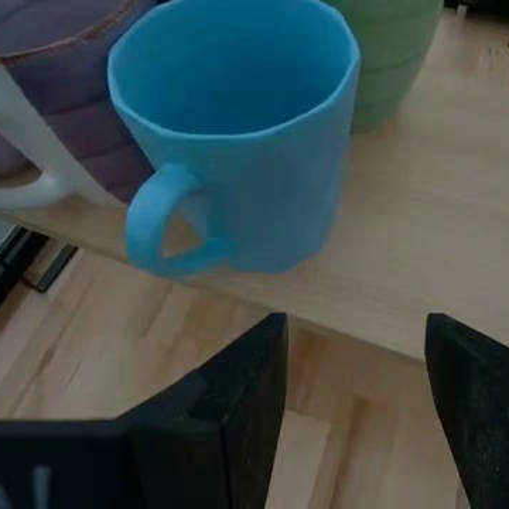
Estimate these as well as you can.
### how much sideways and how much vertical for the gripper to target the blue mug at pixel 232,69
4.9 centimetres to the left, 6.5 centimetres up.

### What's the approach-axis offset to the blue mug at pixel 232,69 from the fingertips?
~11.4 centimetres.

